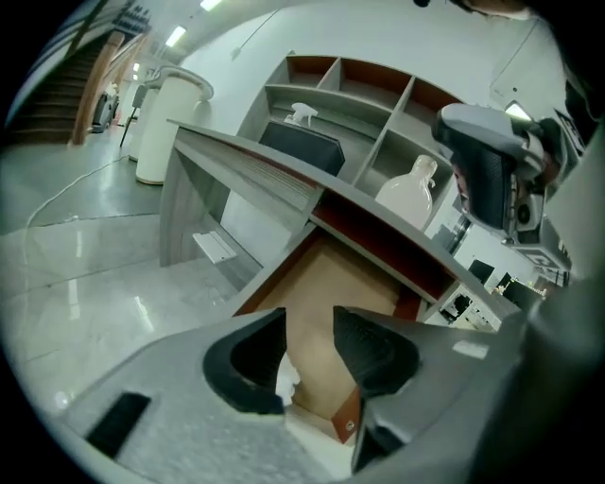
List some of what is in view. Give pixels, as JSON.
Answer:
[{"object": "white scrap", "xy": [284, 379]}]

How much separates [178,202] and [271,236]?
47.5 cm

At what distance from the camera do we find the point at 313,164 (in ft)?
0.935

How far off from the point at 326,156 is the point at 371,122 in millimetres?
396

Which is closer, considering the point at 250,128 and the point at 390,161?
the point at 390,161

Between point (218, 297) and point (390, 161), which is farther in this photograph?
point (218, 297)

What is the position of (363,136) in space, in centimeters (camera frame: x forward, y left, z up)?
(47.5, -23.3, 41.6)

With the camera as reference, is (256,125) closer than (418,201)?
No

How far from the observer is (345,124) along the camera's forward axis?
1.591ft

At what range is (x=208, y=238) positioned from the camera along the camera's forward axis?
60.0 cm

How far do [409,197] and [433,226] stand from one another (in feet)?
1.502

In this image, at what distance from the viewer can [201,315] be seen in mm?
547

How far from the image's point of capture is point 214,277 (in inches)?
28.14

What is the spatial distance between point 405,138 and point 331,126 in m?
0.325

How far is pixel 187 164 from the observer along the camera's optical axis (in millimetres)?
444

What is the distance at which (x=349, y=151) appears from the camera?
1.671ft

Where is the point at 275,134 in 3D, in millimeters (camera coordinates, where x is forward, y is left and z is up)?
(304, 74, 263)

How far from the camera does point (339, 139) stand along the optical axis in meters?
0.515
